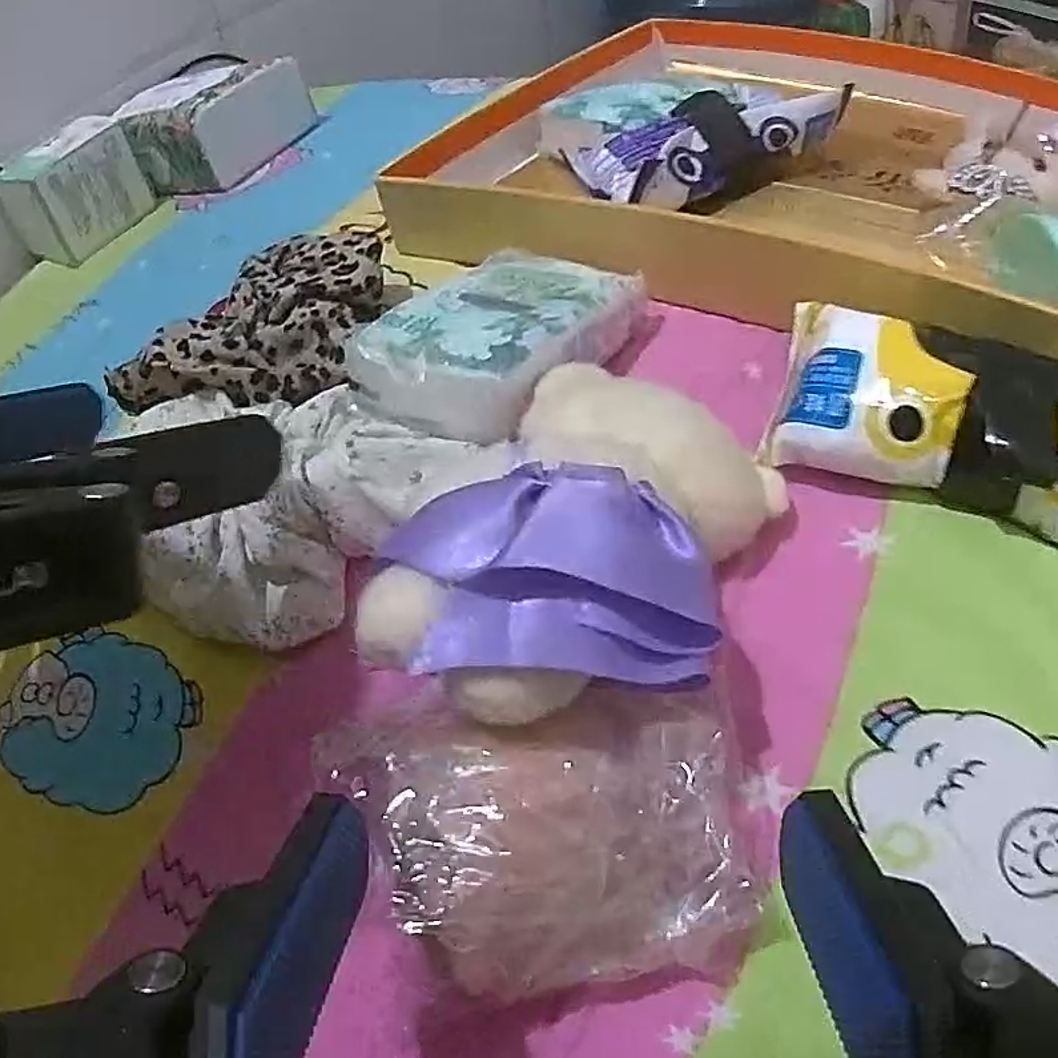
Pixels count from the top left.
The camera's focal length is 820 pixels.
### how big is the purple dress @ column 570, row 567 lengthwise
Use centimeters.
5.5 centimeters

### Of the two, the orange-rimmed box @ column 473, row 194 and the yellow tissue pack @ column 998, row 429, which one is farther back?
the orange-rimmed box

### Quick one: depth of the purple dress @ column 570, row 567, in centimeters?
12.1 centimeters

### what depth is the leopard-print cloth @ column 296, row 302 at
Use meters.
0.234 meters

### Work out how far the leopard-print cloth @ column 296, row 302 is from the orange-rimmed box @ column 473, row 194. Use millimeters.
69 millimeters

